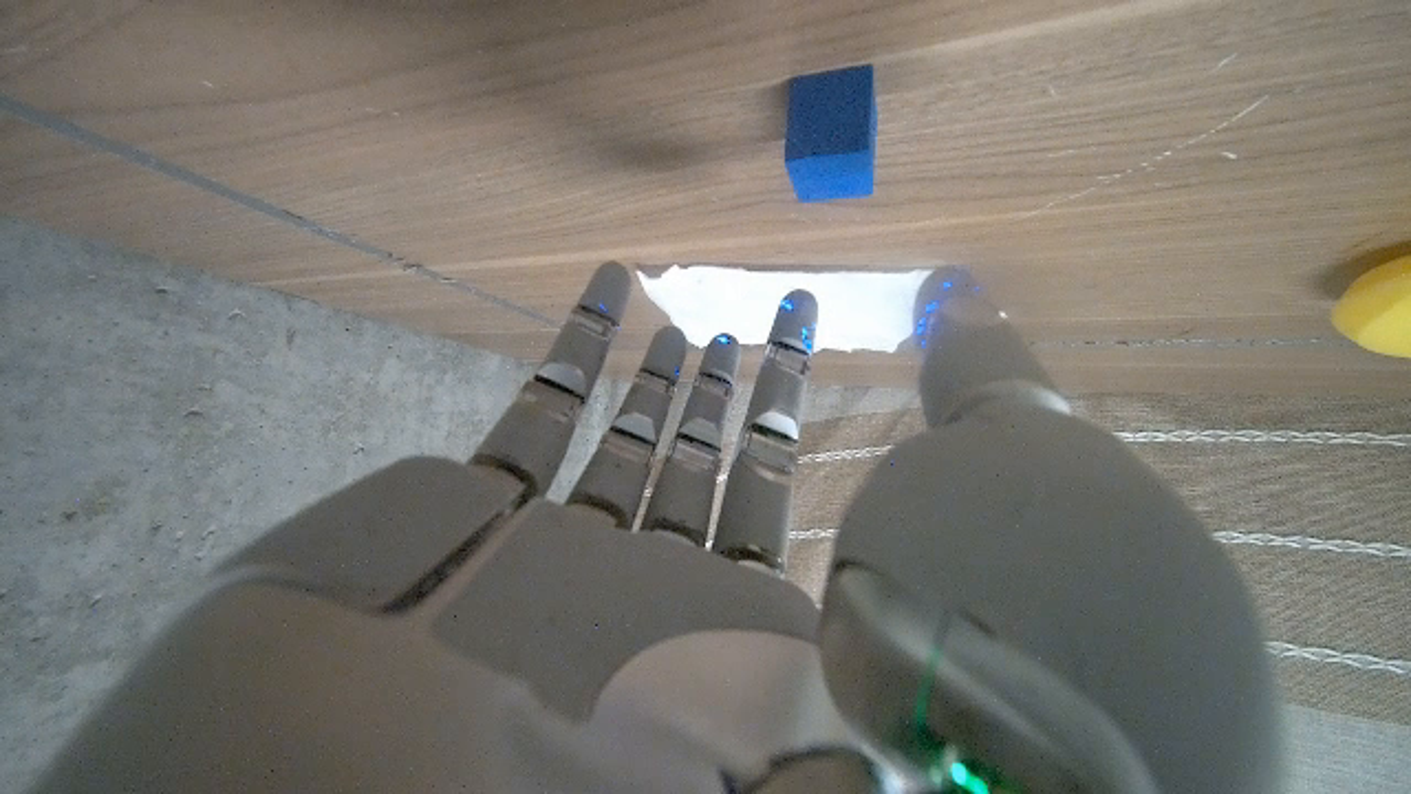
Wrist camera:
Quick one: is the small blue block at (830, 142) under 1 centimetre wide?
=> No.
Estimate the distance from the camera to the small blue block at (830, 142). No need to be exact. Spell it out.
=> Fifteen centimetres.
